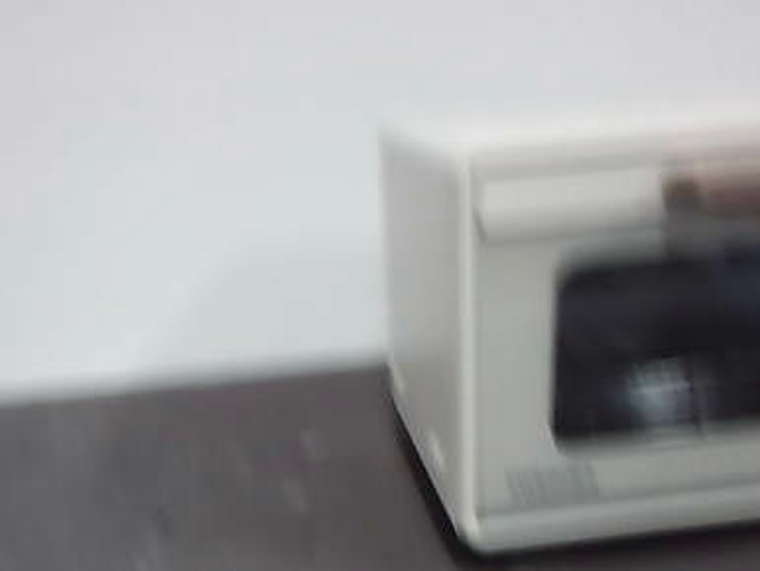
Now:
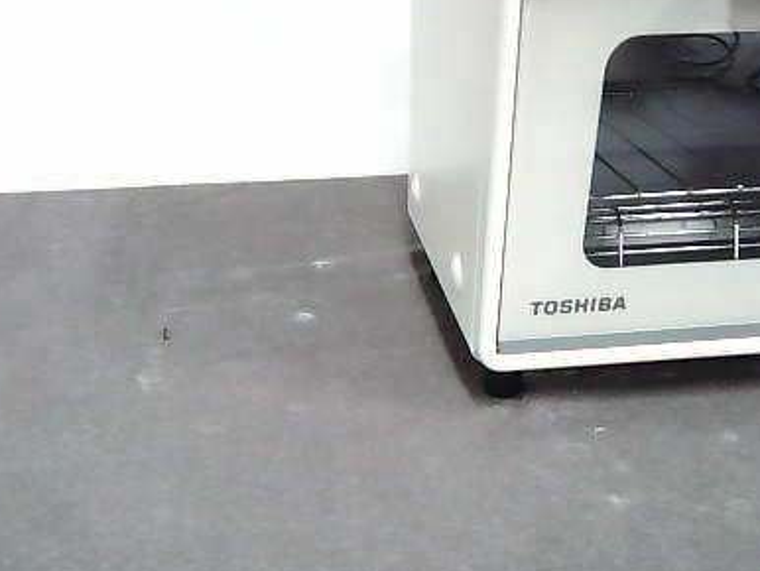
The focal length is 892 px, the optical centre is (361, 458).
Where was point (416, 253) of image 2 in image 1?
[399, 433]
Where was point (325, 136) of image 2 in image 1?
[312, 331]
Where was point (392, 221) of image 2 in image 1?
[376, 407]
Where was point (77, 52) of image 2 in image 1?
[83, 268]
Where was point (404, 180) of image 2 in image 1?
[387, 366]
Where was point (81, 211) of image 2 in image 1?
[84, 408]
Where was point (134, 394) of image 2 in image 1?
out of view
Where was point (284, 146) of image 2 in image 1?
[274, 341]
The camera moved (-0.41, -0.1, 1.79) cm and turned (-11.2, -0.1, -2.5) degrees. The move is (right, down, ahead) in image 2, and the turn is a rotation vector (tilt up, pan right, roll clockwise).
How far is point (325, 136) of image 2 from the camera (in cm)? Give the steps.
Same point in image 1: (312, 331)
Lens distortion: small
Without the rotation = (312, 331) rotated by (11.2, 0.1, 2.5) degrees = (321, 144)
Shift in y = 144 - 136 = 8 px, too small to triangulate
Depth by eye ≈ 69.1 cm
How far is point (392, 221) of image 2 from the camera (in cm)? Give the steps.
Same point in image 1: (376, 407)
Lens distortion: small
Without the rotation = (376, 407) rotated by (11.2, 0.1, 2.5) degrees = (384, 229)
Shift in x = 384 - 392 = -8 px, too small to triangulate
Depth by eye ≈ 62.3 cm
